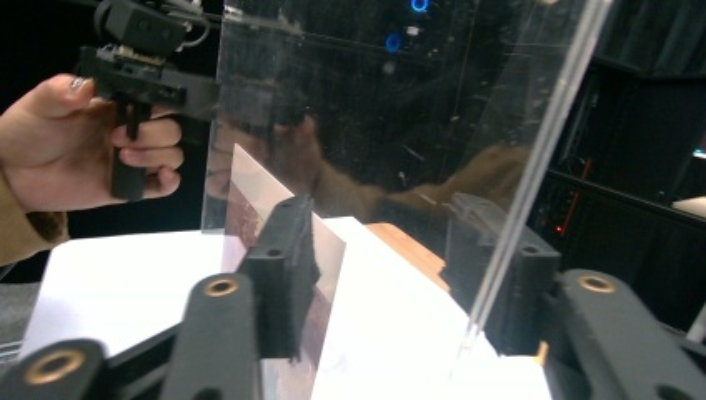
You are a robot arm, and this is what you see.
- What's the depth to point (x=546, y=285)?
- Close to 7.0 cm.
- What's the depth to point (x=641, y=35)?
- Close to 151.7 cm.
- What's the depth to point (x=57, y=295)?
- Close to 40.8 cm.
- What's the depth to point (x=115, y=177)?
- Close to 29.3 cm.
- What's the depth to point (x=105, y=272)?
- Close to 46.1 cm.
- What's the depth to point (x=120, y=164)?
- Close to 28.8 cm.
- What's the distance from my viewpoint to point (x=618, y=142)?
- 159.9 cm from the camera.
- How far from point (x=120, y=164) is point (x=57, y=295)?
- Estimated: 23.6 cm.
